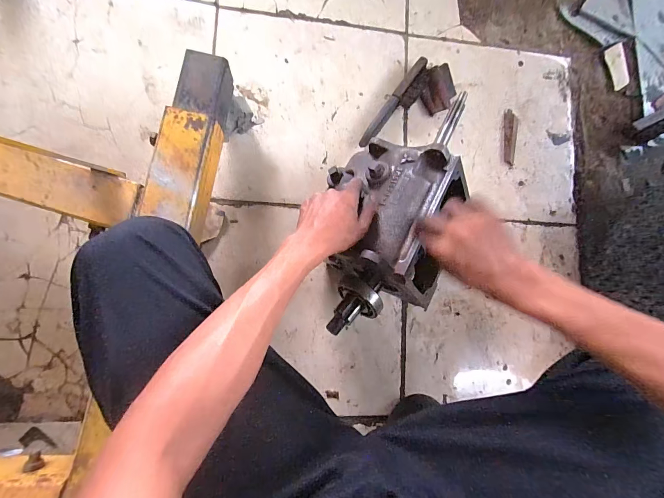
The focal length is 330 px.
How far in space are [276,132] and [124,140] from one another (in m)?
0.285

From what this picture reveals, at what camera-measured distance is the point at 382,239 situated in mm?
457

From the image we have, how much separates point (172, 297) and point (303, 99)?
1.661ft

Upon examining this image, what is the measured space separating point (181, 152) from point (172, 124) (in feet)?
0.144

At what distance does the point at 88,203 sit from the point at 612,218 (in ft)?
3.064

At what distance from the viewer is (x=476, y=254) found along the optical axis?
0.355 m

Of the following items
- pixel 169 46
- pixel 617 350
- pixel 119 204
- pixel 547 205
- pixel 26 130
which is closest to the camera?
pixel 617 350

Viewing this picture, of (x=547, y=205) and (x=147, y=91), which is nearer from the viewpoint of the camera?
(x=147, y=91)

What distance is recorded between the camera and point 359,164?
55.9 cm

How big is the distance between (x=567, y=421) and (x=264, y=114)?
69.1 cm

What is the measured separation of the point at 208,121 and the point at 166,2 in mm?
388

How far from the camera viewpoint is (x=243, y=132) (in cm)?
63.5

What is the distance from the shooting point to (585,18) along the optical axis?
0.771 meters

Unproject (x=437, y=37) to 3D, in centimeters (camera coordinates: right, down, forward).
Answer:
(23.4, -46.8, 72.4)

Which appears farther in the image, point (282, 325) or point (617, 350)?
point (282, 325)

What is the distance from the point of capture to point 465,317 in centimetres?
67.2

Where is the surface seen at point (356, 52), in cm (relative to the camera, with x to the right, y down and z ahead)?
(5.3, -41.7, 69.5)

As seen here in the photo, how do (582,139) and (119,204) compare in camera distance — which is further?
(582,139)

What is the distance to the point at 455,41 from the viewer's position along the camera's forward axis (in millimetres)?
732

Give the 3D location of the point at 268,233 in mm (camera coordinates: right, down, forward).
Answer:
(-124, -31, 638)

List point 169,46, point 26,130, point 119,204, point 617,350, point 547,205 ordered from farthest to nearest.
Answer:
point 547,205
point 169,46
point 26,130
point 119,204
point 617,350

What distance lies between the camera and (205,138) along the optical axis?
1.561ft

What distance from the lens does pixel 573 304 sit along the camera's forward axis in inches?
12.70
